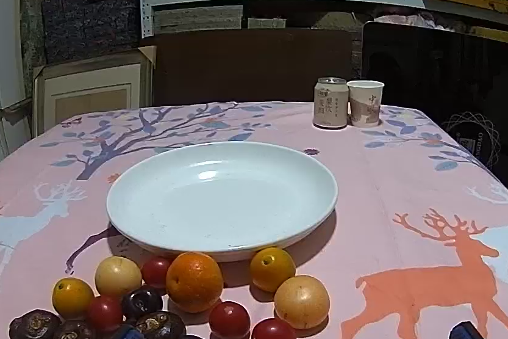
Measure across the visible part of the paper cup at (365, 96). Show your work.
Real size ≈ 8.8 cm
Endpoints: (365, 80), (365, 126)
Size in the image = 126 - 80 = 46 px
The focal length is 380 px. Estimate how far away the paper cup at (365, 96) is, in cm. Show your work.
Distance = focal length · real size / size in the image = 380 · 8.8 / 46 = 72.7 cm
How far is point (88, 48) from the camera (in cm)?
145.2
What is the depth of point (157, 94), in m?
1.472
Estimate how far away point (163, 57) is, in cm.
141.2
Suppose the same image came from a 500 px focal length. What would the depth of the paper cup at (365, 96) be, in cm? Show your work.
Distance = focal length · real size / size in the image = 500 · 8.8 / 46 = 95.7 cm
